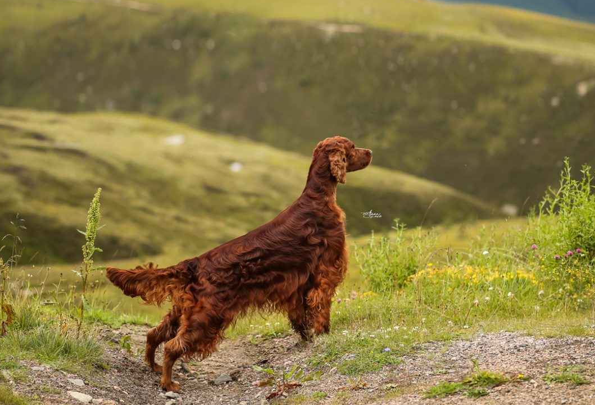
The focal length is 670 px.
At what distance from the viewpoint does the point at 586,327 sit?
6793 millimetres

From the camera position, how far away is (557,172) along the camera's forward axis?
2318 inches

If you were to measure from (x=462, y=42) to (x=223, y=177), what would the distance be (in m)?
37.2

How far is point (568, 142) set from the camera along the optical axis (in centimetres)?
6300

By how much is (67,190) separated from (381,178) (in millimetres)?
28057

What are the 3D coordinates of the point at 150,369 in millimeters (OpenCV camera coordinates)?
(-1641, 1867, 7507)

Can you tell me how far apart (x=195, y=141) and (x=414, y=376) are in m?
59.7

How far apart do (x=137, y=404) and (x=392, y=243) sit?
15.4 feet

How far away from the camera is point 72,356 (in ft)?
22.6

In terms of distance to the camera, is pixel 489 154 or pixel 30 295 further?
pixel 489 154

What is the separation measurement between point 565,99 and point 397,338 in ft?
220

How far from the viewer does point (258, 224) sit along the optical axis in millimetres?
44124

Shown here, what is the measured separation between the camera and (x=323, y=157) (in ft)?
24.9

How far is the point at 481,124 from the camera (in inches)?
2688

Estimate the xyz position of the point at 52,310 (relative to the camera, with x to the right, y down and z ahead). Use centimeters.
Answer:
(-319, 140, 877)

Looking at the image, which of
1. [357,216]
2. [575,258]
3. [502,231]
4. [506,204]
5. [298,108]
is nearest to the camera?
[575,258]

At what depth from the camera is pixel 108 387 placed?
6649 mm

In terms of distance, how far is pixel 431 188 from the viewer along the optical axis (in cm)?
5874

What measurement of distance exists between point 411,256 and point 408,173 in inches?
2220

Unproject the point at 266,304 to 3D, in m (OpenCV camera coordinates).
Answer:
(-0.34, 1.12, 7.38)

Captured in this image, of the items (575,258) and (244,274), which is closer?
(244,274)

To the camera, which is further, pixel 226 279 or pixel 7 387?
pixel 226 279

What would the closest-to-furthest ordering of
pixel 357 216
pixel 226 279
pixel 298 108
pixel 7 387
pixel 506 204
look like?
1. pixel 7 387
2. pixel 226 279
3. pixel 357 216
4. pixel 506 204
5. pixel 298 108
